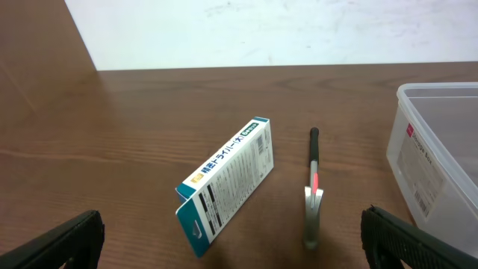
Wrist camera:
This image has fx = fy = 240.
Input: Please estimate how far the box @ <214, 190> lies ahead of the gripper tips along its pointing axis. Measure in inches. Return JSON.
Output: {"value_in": 4.4}
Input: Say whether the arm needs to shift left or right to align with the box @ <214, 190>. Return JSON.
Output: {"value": "left"}
